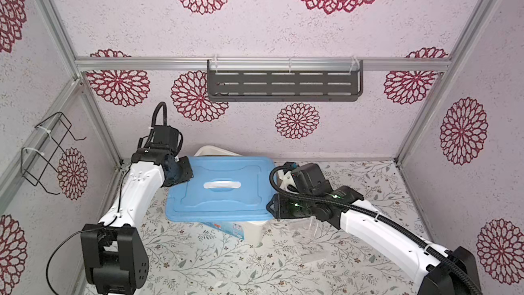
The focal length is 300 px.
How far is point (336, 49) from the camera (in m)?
0.933
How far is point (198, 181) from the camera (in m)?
0.936
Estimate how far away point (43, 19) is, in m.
0.827
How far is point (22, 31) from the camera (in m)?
0.746
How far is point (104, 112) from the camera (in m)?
1.097
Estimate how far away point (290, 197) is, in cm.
75.6
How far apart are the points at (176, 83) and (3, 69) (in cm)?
47.1
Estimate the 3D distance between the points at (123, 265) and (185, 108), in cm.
72.3
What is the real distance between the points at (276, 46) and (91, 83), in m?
0.627
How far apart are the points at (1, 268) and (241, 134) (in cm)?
84.4
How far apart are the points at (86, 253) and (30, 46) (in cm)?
62.0
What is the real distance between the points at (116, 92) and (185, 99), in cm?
23.6
